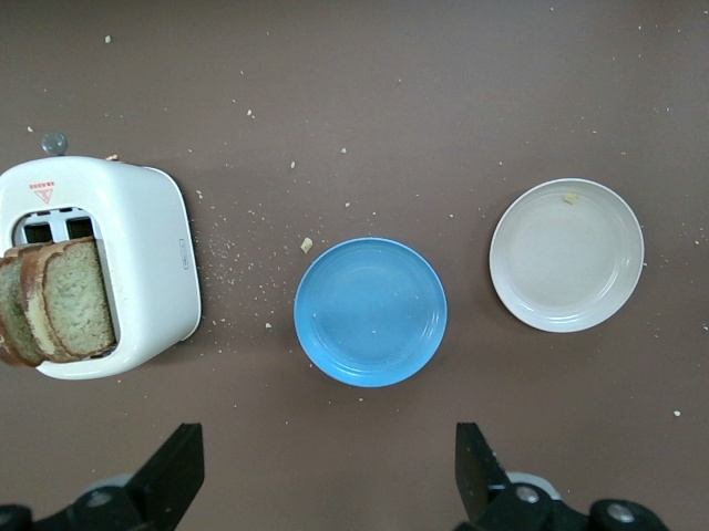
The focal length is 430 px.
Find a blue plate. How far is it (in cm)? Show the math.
Location: (370, 312)
Edges: (294, 313), (448, 313)
Span in the image = 448 - 294 = 154 px
Physical span ≈ 19.9 cm
Distance = focal length × physical span / span in the image = 430 × 19.9 / 154 = 55.6 cm
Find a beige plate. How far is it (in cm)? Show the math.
Location: (566, 254)
Edges: (510, 311), (623, 199)
Span in the image = √((623 - 510)² + (311 - 199)²) = 159 px
Physical span ≈ 20.0 cm
Distance = focal length × physical span / span in the image = 430 × 20.0 / 159 = 54.1 cm
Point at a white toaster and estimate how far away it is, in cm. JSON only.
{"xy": [151, 254], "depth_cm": 45.1}
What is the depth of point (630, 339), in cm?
57.4
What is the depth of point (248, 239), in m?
0.57
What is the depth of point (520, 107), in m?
0.54
